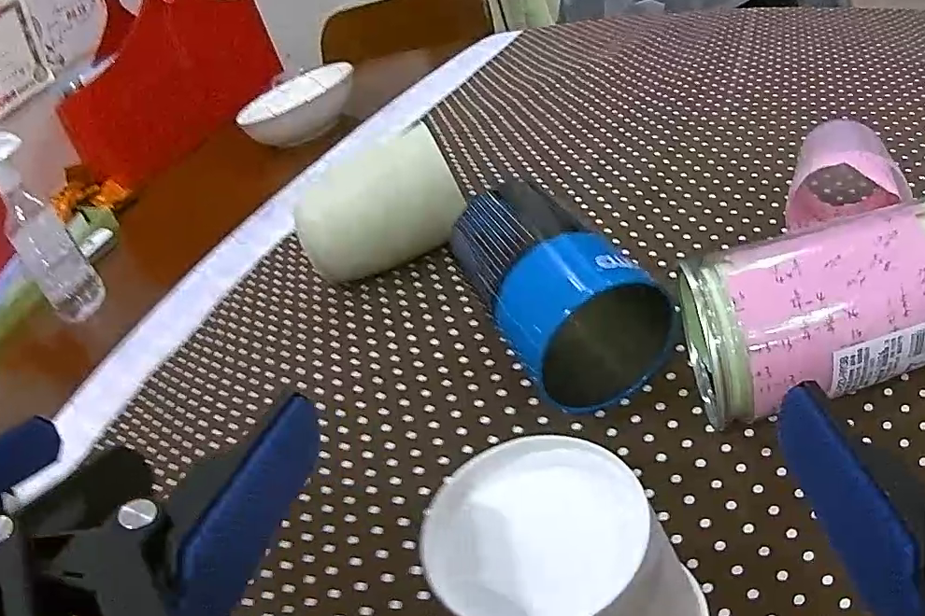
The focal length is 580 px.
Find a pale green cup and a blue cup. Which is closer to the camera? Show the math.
Pale green cup: pixel (377, 212), depth ≈ 33.7 cm
Blue cup: pixel (567, 306), depth ≈ 20.8 cm
Depths: 20.8 < 33.7
Closer to the camera: blue cup
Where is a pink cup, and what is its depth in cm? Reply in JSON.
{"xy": [843, 175], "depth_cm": 24.3}
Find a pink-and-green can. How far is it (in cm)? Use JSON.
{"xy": [843, 296], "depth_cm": 17.9}
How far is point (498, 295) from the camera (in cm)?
24.2
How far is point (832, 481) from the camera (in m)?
0.09
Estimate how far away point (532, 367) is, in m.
0.22
